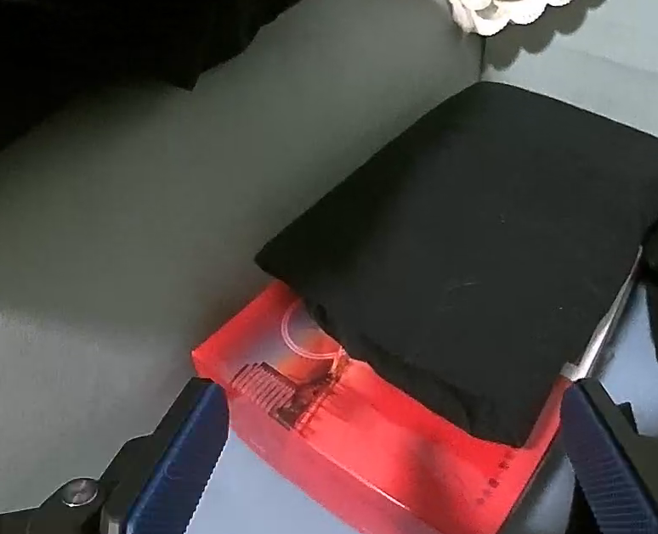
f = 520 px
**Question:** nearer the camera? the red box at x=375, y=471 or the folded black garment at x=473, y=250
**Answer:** That would be the red box.

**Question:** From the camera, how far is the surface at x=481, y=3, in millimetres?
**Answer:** Maybe 414 mm.

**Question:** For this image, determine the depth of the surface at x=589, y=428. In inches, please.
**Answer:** The depth is 3.7 in.

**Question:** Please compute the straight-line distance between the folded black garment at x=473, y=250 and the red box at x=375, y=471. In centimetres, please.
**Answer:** ~12.8 cm

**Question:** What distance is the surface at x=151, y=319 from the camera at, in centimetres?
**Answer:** Roughly 30.9 cm.

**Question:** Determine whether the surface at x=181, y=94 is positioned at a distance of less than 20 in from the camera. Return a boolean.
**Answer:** true

